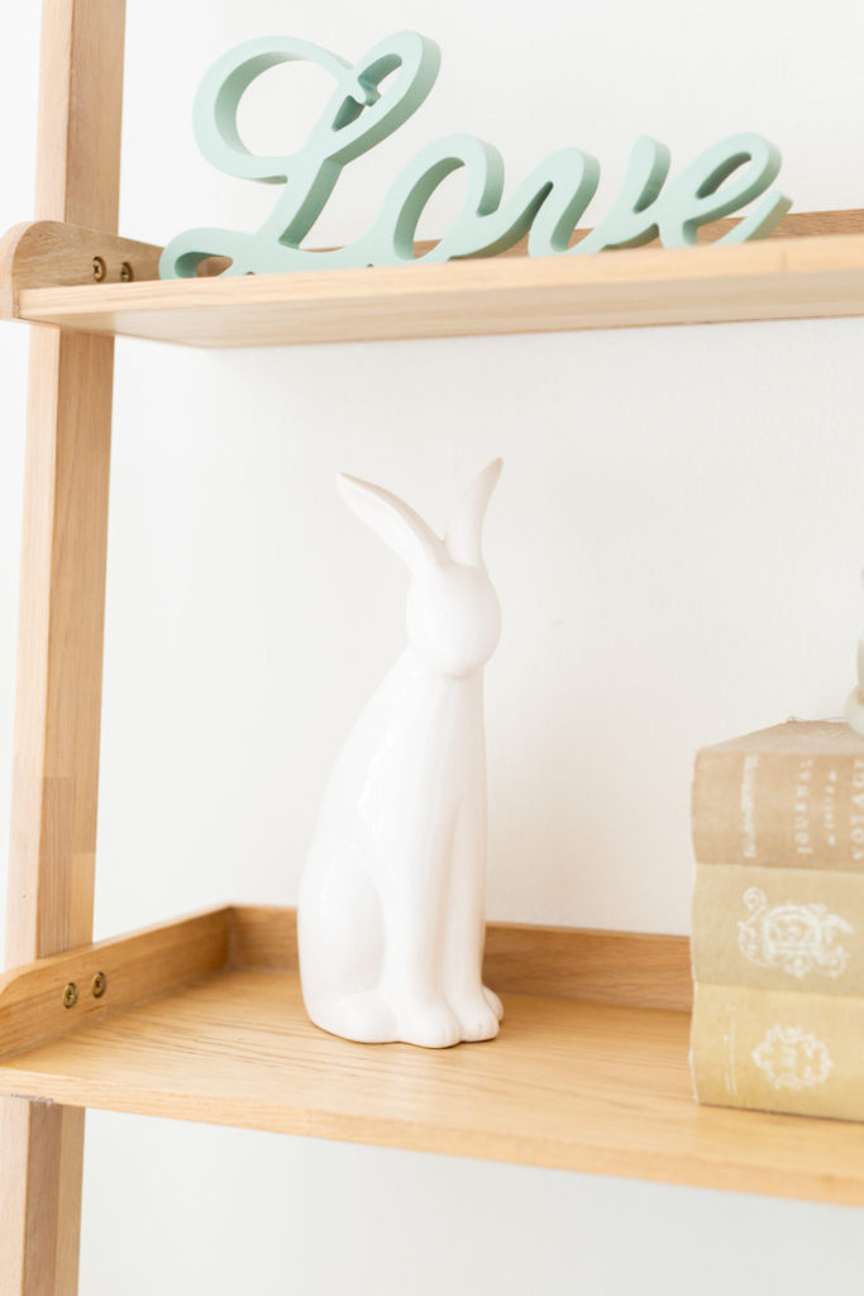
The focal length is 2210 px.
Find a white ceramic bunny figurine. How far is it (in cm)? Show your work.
Pixel: (413, 806)
Endpoints: (386, 1039), (490, 465)
Size in pixels = sqrt((490 - 386)^2 + (1039 - 465)^2) = 583 px
True size ≈ 27.0 cm
Depth = focal length * true size / size in pixels = 2210 * 27.0 / 583 = 102.3 cm
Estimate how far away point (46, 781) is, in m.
1.045
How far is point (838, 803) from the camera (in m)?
0.906
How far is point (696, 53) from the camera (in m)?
1.092
